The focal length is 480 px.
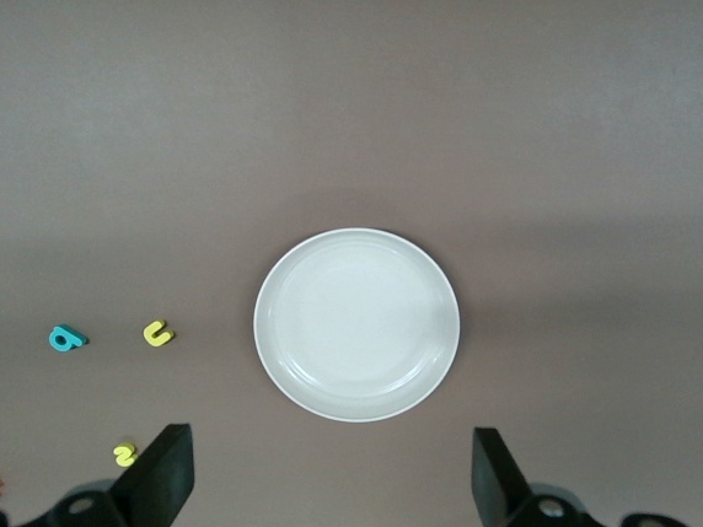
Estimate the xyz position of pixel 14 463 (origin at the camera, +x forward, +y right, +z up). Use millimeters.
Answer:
(541, -378, -225)

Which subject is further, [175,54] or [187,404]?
[187,404]

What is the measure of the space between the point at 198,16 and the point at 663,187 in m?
0.46

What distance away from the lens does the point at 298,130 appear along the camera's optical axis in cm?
44.4

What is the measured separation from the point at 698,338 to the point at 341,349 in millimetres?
363

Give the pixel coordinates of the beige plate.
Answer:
(357, 323)

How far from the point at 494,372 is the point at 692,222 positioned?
0.785ft

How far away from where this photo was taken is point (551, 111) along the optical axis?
0.43 metres

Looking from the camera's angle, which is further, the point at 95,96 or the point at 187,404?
the point at 187,404

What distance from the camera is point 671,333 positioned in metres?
0.47

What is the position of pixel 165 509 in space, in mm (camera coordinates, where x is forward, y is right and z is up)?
(131, -51, -67)

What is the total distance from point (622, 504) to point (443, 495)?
0.20m

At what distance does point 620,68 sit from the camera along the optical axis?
0.41m

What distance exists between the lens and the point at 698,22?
15.91 inches

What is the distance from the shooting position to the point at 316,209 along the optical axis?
1.506ft

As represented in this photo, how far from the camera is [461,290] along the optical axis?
18.44 inches

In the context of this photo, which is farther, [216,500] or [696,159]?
[216,500]

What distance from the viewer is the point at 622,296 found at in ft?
1.51
